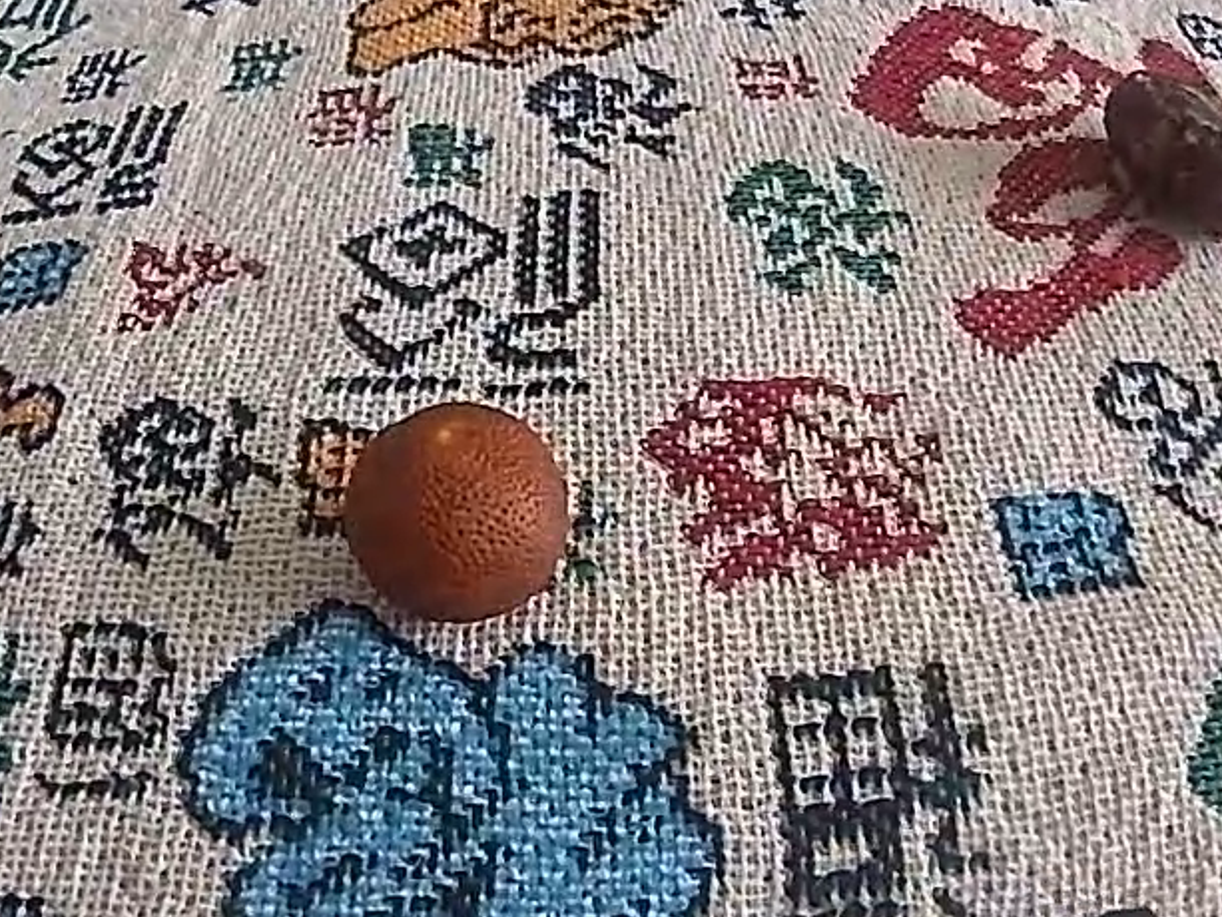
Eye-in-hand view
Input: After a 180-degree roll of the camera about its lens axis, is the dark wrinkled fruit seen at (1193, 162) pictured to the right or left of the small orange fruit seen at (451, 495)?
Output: Left.
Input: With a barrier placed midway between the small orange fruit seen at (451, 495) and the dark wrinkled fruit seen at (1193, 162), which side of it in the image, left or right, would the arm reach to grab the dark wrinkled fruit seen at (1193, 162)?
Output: Right.
